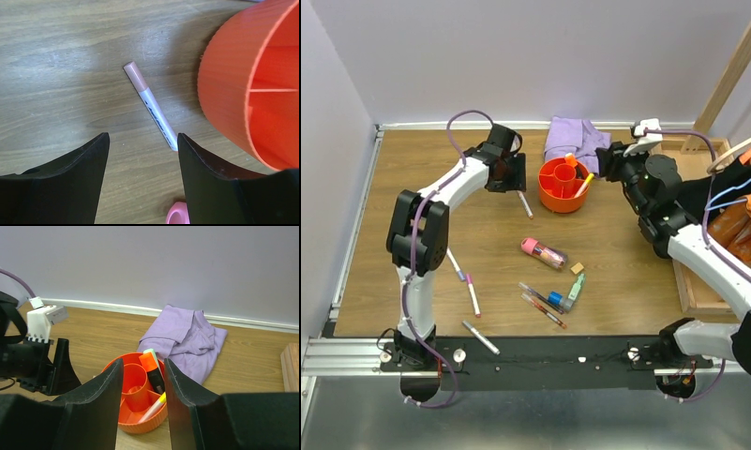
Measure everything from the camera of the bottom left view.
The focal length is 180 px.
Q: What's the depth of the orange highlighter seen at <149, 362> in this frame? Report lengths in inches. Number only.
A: 13.9
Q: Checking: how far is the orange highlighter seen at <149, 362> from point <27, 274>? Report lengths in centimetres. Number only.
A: 63.6
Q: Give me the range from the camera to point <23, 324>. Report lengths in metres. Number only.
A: 0.266
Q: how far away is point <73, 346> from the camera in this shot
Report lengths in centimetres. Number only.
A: 55.9
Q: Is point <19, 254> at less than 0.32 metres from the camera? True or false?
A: false
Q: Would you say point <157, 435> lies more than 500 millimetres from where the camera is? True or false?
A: false
